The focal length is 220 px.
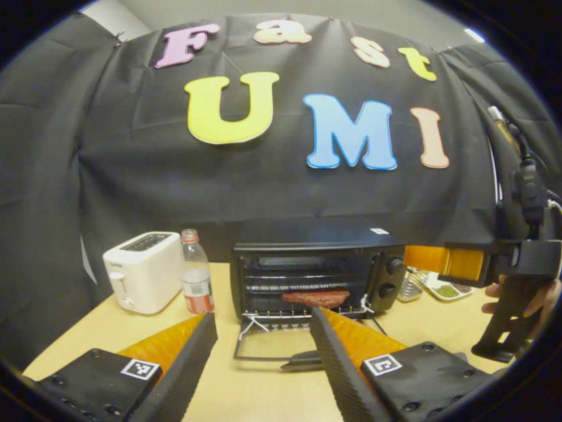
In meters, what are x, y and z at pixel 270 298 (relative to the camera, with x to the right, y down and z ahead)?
(-0.020, 0.227, 0.449)

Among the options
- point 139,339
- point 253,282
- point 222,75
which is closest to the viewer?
point 139,339

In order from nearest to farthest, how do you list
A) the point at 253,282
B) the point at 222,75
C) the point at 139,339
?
1. the point at 139,339
2. the point at 253,282
3. the point at 222,75

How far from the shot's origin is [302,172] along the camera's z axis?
2.363ft

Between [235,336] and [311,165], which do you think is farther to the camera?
[311,165]

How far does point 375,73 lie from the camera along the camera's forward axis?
0.694 metres

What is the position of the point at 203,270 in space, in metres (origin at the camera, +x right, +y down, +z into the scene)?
(-0.154, 0.137, 0.393)

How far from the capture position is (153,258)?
16.13 inches

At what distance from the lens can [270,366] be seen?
28.3 cm

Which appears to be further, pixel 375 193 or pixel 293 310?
pixel 375 193

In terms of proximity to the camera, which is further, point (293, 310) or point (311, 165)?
point (311, 165)

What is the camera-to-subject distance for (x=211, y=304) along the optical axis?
41.7cm

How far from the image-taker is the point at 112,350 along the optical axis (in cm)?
23.0

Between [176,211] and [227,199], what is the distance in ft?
0.639

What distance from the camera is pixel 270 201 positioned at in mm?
728

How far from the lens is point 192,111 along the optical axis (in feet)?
2.128

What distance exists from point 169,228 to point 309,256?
57.2 centimetres

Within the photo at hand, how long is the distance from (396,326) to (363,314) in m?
0.094

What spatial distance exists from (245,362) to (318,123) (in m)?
0.809

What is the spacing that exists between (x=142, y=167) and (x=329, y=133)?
2.280ft

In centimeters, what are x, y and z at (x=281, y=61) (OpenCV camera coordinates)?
(2.6, -68.8, 66.2)

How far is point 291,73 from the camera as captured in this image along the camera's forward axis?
67.1cm

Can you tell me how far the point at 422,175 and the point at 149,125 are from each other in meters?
1.108
